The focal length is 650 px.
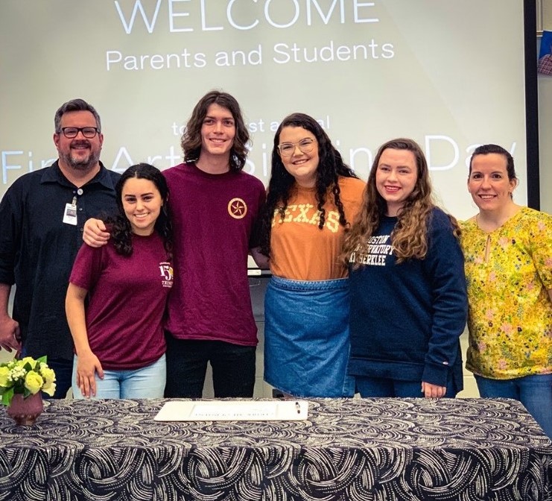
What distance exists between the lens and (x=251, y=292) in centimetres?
338

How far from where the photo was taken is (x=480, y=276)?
2162mm

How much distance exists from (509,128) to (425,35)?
607 mm

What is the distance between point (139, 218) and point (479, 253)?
1.15 metres

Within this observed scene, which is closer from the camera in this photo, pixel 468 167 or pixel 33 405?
pixel 33 405

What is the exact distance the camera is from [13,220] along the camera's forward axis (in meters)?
2.64

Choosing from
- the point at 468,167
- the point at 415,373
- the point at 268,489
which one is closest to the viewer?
the point at 268,489

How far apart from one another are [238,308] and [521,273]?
3.18 ft

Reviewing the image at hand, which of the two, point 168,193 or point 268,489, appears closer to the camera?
point 268,489

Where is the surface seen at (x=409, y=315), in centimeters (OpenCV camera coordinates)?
(43, 21, 209)

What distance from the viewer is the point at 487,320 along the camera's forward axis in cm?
215

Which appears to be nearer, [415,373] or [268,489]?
[268,489]

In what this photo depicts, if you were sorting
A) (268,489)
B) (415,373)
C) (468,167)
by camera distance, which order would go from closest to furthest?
(268,489)
(415,373)
(468,167)

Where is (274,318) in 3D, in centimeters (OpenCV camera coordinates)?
(-1, 25, 237)

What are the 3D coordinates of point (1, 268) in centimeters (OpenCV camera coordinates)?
(-113, 7, 268)

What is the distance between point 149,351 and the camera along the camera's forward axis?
2.19m

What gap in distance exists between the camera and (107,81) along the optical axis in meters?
3.26

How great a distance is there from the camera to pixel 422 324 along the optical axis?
209cm

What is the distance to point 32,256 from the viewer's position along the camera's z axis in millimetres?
2615

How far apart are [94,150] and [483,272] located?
1.58 m

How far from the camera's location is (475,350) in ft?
7.30

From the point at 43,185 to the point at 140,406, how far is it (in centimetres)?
128

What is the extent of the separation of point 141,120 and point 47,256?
98 centimetres
